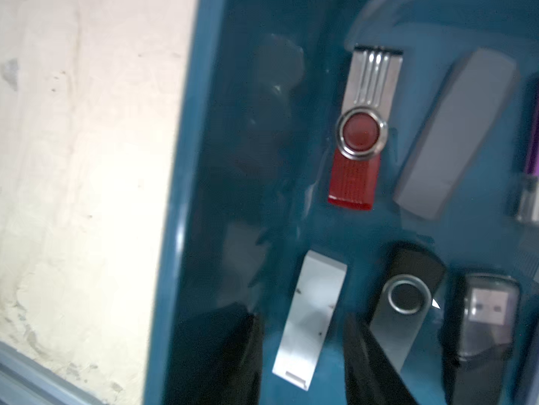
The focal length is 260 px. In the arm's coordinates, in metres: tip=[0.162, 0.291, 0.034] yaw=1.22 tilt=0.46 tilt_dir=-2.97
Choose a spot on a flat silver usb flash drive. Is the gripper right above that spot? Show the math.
Flat silver usb flash drive: pixel (311, 318)
Going straight down, the gripper lands at: (313, 311)
Gap right in the picture ≈ -0.001 m
Gap up in the picture ≈ -0.004 m
Picture right, in the arm's axes = (cos(yaw), sin(yaw)) = (cos(1.22), sin(1.22)) = (0.344, 0.939)
Picture up, in the arm's axes = (-sin(yaw), cos(yaw)) = (-0.939, 0.344)
Move = gap right × picture right + gap up × picture up = -0.001 × (0.344, 0.939) + (-0.004) × (-0.939, 0.344) = (0.003, -0.002) m
Goal = tip + move = (0.162, 0.291) + (0.003, -0.002) = (0.165, 0.289) m
Length of the move = √(0.003² + (-0.002)²) = 0.004 m
Lined up (within 0.02 m)? 0.004 < 0.02, so yes
